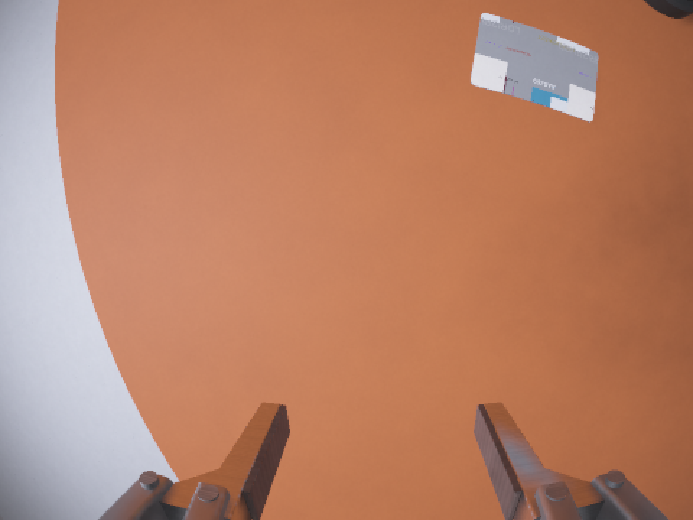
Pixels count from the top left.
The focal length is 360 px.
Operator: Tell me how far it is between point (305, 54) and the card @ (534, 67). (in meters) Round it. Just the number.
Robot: 0.14
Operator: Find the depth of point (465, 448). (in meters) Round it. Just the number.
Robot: 0.23
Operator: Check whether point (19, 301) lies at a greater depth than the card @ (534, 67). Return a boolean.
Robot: True
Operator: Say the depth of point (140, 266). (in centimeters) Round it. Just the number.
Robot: 23
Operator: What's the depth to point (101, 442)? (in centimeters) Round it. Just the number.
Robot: 116
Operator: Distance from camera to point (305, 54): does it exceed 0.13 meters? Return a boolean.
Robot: True
